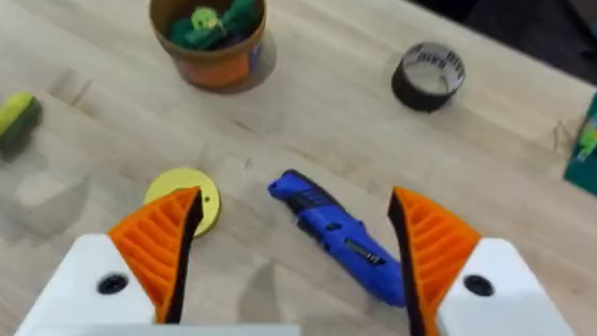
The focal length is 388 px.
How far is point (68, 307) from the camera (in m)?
0.112
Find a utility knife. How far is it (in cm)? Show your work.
Position in the image: (339, 235)
Edge pixels: (329, 253), (360, 220)
Span in pixels = sqrt((360 - 329)**2 + (253 - 220)**2) = 45 px
Physical span ~ 5.3 cm
Distance from the camera = focal length * physical span / span in pixels = 388 * 5.3 / 45 = 45.7 cm
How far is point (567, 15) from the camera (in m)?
1.565
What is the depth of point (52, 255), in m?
0.459
